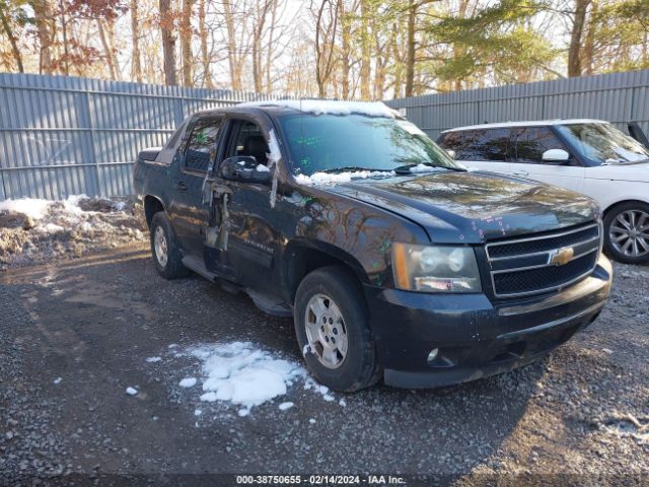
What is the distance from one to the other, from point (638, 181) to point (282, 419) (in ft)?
17.7

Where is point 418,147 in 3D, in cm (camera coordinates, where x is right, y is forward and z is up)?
(83, 439, 85)

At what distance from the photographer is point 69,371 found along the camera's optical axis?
3711 mm

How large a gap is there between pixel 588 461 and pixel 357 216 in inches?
72.3

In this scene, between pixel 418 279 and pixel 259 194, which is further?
pixel 259 194

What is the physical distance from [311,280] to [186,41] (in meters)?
20.9

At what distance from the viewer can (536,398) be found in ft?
10.7

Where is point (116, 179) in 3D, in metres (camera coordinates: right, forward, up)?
(-4.93, 11.68, 1.52)

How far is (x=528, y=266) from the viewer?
2.83 metres

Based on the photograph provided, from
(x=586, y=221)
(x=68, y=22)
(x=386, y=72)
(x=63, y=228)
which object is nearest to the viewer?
(x=586, y=221)

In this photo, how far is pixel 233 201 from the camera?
4105mm

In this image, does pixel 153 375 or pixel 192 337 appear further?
pixel 192 337

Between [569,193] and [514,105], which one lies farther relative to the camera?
[514,105]

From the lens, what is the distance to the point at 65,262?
7.23 meters

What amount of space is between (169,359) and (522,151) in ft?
18.9

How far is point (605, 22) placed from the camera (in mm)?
13648

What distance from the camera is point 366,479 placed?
101 inches

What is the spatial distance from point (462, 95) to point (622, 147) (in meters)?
7.94

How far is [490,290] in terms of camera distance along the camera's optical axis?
2.72 metres

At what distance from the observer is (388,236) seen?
9.12 ft

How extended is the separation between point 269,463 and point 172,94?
1176 cm

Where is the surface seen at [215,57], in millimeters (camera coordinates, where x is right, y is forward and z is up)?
(-6472, 29297, 11048)

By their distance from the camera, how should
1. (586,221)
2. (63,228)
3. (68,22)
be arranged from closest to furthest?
1. (586,221)
2. (63,228)
3. (68,22)
